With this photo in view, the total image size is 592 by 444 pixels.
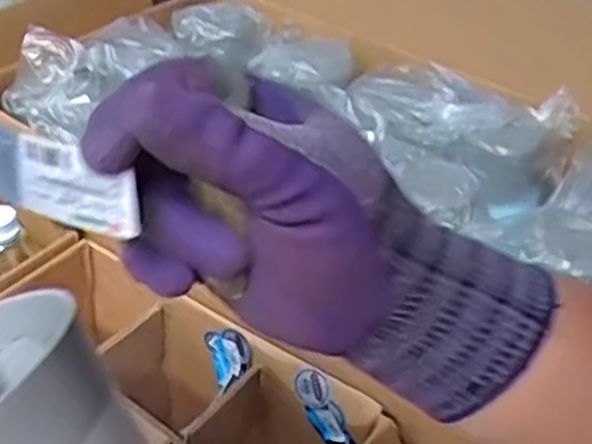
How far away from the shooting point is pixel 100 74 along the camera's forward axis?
906 millimetres

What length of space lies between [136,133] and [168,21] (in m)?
0.903

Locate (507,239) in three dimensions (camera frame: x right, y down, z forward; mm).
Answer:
(198, 17, 739)

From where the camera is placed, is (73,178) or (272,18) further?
(272,18)

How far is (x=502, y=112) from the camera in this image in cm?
94.1

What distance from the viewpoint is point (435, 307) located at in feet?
0.910

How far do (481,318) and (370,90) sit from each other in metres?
0.720

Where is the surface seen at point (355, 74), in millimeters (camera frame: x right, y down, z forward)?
(75, -186, 990)

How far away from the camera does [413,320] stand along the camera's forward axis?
0.277 metres

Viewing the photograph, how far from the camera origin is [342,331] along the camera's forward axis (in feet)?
0.936

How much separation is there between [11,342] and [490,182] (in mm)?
726

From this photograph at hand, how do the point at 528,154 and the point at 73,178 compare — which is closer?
the point at 73,178

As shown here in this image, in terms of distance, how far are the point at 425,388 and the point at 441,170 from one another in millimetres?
569

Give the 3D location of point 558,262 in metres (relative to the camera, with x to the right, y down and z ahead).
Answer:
(0.244, 0.037, 0.737)

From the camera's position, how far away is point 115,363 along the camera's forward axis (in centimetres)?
80.6

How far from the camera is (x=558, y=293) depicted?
0.302 meters

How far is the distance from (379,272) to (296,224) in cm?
3.6

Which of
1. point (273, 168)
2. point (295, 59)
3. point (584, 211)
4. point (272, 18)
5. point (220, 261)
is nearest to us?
point (273, 168)

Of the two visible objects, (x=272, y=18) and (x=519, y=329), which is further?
(x=272, y=18)

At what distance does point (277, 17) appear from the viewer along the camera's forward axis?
1.148m

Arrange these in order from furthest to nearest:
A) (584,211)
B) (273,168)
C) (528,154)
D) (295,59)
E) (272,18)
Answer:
(272,18), (295,59), (528,154), (584,211), (273,168)

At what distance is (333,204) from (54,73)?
718mm

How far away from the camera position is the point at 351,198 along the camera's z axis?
9.93 inches
